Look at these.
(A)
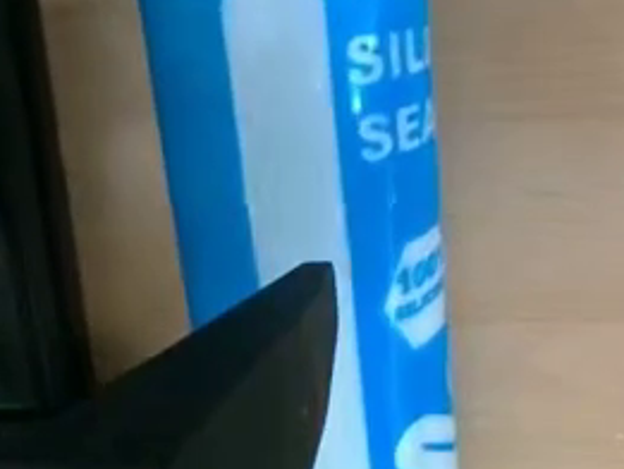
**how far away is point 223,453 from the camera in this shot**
About 8 cm.

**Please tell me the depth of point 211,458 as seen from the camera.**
About 7 cm.

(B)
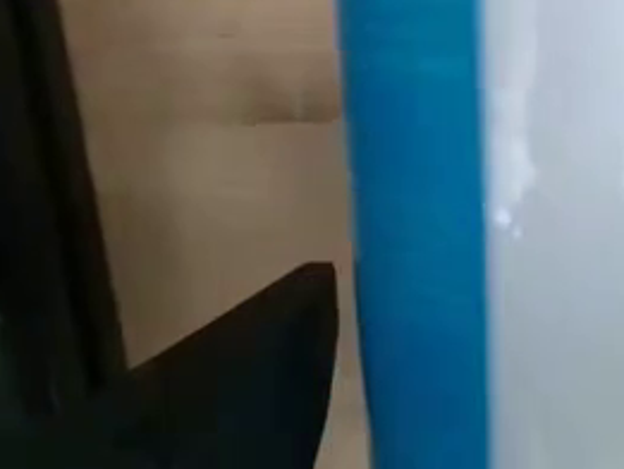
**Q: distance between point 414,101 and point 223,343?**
About 3 cm.

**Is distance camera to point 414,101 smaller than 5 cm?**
No.

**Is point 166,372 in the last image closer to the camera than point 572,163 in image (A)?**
Yes.

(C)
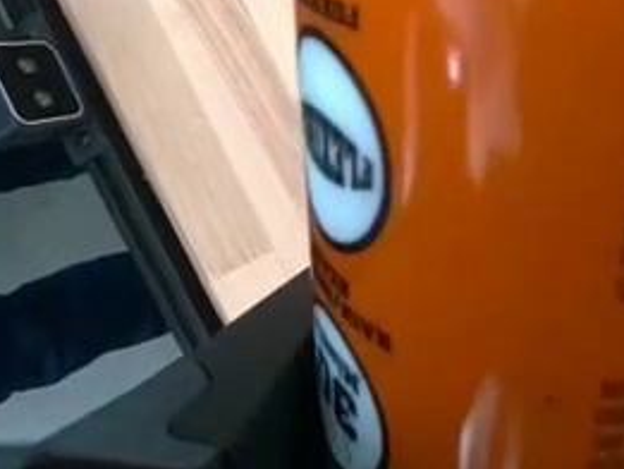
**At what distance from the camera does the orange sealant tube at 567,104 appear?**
About 5 cm.

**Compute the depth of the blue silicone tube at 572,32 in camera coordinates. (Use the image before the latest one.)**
About 6 cm.

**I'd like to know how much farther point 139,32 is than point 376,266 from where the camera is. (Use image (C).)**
About 35 cm.

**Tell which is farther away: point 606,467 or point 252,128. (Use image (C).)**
Point 252,128.

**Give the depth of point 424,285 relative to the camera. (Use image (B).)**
About 7 cm.

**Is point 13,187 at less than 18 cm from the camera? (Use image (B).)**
Yes.

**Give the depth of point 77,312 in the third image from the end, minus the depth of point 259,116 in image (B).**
6 cm.

